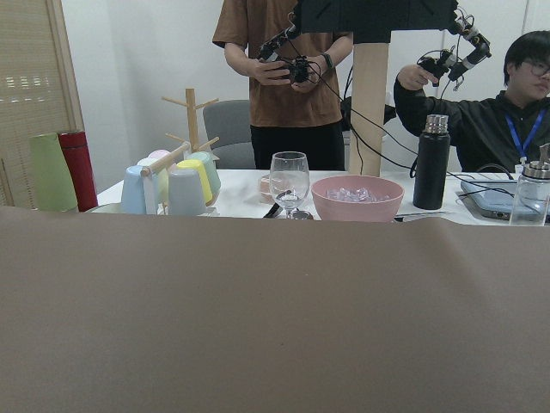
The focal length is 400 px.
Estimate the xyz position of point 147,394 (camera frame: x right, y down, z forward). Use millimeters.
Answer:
(-107, 156, 335)

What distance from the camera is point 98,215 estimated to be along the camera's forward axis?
72.0 cm

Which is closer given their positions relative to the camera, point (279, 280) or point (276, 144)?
point (279, 280)

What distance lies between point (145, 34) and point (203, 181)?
196.6 centimetres

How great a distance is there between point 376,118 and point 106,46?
198.7 centimetres

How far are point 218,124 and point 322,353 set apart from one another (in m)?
1.999

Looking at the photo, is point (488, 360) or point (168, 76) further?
point (168, 76)

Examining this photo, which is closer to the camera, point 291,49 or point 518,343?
point 518,343

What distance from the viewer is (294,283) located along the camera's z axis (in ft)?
1.619

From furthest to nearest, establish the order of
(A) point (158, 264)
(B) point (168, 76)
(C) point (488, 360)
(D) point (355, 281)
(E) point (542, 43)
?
(B) point (168, 76), (E) point (542, 43), (A) point (158, 264), (D) point (355, 281), (C) point (488, 360)

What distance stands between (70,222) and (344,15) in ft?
2.897

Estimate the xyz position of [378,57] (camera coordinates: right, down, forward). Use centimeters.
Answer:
(29.2, -43.0, 113.3)

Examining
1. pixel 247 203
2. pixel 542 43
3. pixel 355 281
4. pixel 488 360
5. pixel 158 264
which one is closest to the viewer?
pixel 488 360

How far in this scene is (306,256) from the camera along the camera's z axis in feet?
1.830

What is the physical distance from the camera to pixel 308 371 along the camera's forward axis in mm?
356

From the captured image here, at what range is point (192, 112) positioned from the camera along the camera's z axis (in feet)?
3.621

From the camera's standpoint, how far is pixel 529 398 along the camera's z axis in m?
0.321

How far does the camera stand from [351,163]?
124.3 cm

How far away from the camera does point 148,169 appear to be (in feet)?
2.432

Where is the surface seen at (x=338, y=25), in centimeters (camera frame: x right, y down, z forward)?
(17.5, -51.3, 111.7)

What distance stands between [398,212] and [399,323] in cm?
59.8

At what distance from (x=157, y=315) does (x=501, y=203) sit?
2.786 feet

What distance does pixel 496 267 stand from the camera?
1.703ft
